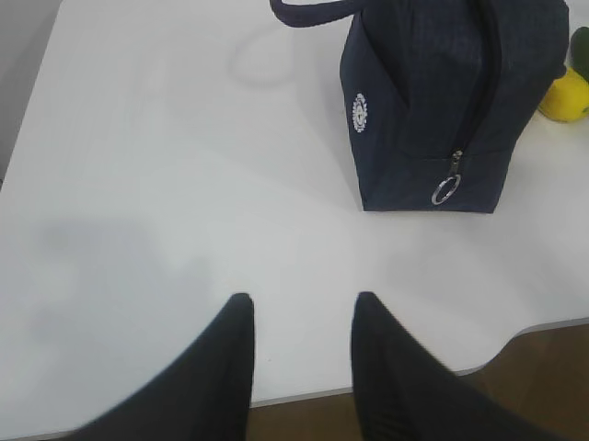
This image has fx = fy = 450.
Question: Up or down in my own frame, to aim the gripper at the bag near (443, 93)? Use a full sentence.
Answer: In the gripper's frame, the vertical direction toward the bag near (443, 93) is up.

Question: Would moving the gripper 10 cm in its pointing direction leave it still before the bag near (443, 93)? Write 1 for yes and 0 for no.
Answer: 1

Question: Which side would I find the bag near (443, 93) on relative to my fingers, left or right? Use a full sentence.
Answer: For alignment with the bag near (443, 93), the direction of travel is right.

